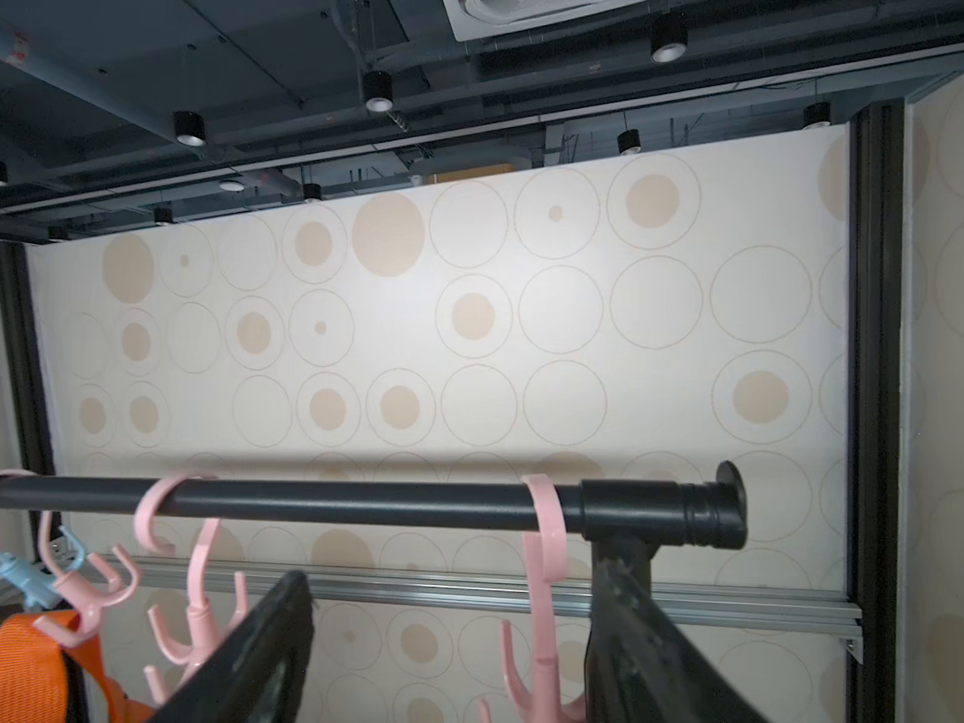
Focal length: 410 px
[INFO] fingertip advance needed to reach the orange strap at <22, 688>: 7.3 cm
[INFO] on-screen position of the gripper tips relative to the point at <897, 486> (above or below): below
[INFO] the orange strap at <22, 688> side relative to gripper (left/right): left
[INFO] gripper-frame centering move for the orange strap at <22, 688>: left by 26.2 cm; down by 19.3 cm
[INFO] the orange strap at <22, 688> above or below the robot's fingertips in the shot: below
